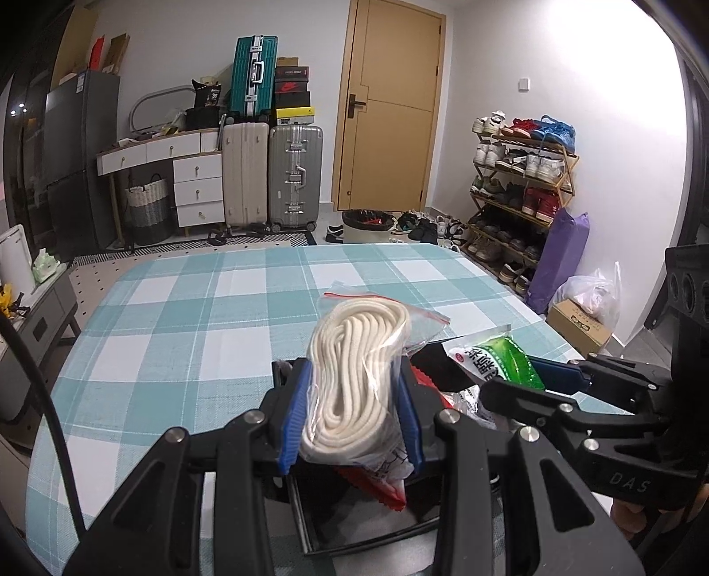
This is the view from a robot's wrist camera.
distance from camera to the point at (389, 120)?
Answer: 202.1 cm
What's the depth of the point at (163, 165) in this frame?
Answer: 147.4 cm
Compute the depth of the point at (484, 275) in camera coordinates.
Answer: 48.4 cm
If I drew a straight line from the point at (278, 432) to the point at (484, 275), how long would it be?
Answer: 50.3 cm
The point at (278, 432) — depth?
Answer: 7.1 cm
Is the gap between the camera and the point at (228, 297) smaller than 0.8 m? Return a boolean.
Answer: true
